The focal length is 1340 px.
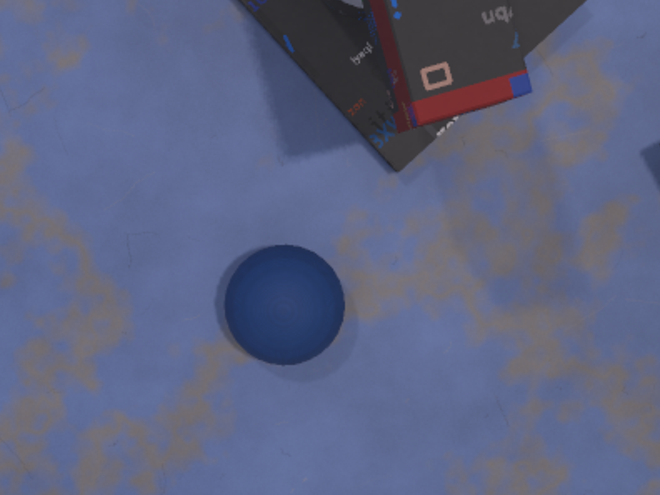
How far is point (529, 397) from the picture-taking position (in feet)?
2.172

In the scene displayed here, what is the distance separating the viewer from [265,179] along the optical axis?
0.654 m

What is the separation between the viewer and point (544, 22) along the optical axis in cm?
63.0

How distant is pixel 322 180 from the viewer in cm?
65.4

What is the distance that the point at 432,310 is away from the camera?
2.162ft
